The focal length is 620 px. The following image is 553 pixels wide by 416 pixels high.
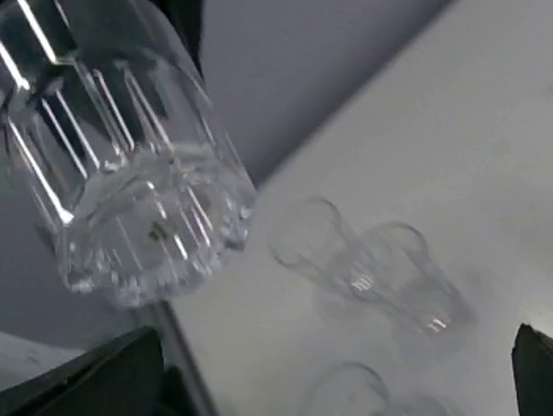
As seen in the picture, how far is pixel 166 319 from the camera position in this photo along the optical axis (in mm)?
850

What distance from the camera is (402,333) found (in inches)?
23.86

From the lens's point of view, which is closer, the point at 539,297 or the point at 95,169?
the point at 95,169

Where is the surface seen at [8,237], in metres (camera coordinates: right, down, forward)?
(-0.348, 0.041, 0.858)

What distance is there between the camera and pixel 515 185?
2.035ft

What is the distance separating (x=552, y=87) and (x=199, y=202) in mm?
573

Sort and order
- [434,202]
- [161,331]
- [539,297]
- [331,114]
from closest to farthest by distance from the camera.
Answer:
[539,297] < [434,202] < [161,331] < [331,114]

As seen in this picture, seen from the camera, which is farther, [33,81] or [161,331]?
[161,331]

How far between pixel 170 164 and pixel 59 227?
0.125 ft

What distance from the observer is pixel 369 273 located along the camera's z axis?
67.3 cm

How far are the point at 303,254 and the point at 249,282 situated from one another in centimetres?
8.4

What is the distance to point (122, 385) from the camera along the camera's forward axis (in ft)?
0.421

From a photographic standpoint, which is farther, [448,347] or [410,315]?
[410,315]

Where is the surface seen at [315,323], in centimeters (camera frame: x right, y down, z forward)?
(4.4, 13.0, 68.6)

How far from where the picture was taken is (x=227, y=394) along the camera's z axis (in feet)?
2.325

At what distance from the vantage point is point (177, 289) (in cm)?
22.8

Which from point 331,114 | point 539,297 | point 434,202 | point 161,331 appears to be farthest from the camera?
point 331,114

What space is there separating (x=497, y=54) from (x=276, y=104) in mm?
312

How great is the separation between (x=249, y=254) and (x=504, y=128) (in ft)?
1.175

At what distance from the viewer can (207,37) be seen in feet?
2.694

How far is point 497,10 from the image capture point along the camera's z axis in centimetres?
79.2

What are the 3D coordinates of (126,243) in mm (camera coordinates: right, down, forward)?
(-48, 12, 208)
